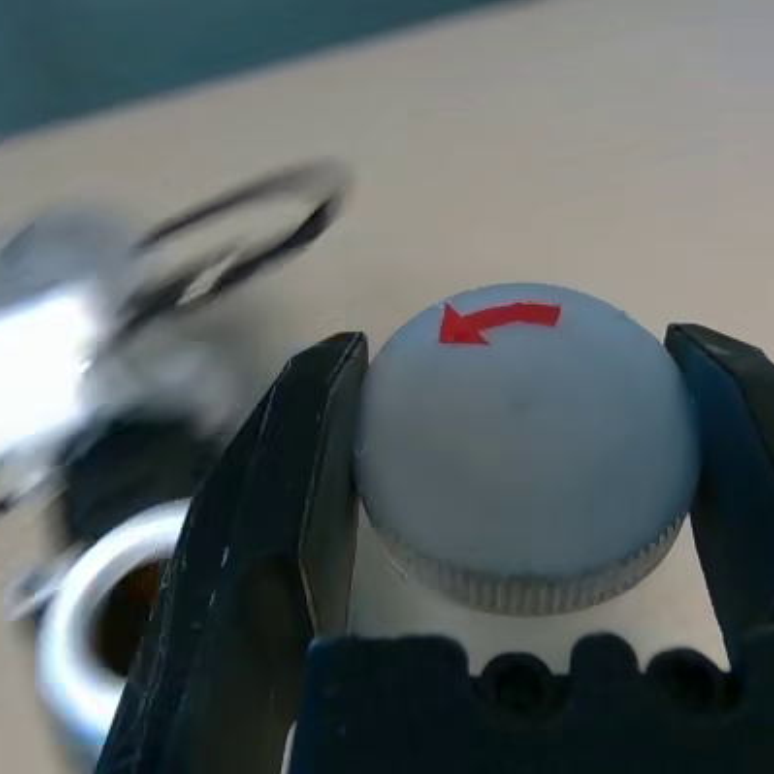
the cap width, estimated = 4.7 cm
